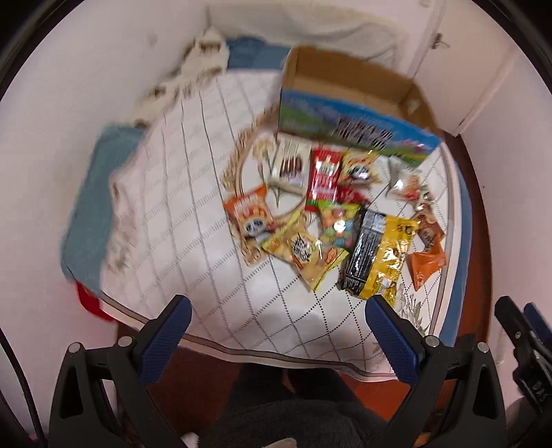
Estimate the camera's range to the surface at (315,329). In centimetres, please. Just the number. 32.4
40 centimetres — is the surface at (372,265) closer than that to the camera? Yes
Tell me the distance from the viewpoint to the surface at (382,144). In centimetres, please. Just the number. 32.8
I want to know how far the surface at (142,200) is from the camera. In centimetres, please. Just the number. 35.0
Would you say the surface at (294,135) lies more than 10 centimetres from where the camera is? Yes
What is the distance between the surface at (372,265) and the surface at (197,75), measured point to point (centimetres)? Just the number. 132.2
